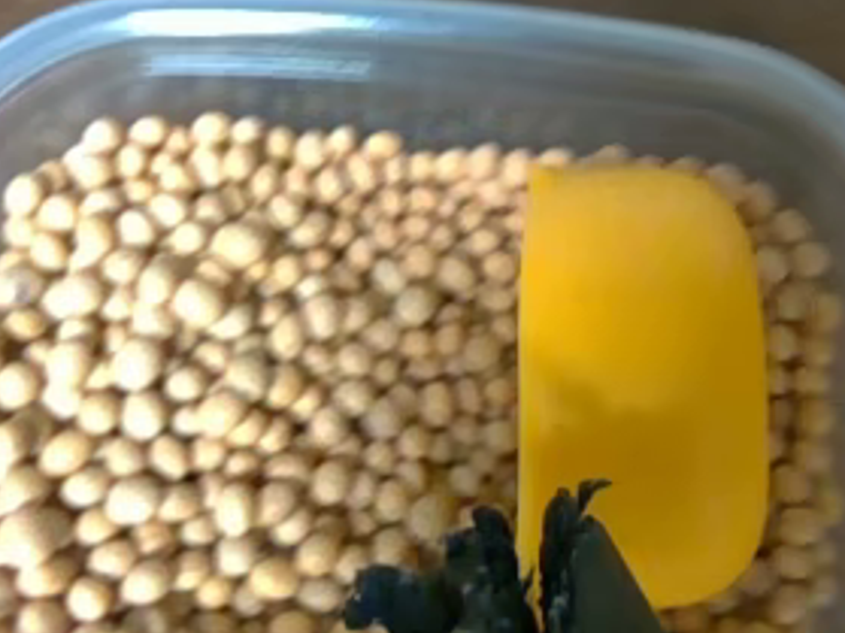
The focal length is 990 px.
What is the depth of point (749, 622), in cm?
15.3
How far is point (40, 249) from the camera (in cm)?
15.4
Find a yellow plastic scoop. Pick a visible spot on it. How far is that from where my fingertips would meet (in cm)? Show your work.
Where the fingertips would meet: pixel (502, 622), depth ≈ 9.5 cm
Yellow plastic scoop: pixel (640, 268), depth ≈ 13.1 cm
Forward = object depth - fingertip depth = 13.1 - 9.5 = 3.6 cm
Right of the fingertips ≈ 1.8 cm
Down from the fingertips ≈ -3.4 cm
Straight-line distance = sqrt(forward^2 + right^2 + down^2) = sqrt(3.6^2 + 1.8^2 + (-3.4)^2) = 5.3 cm
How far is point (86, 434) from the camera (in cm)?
14.8
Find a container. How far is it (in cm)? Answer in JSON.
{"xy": [449, 71], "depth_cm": 16.5}
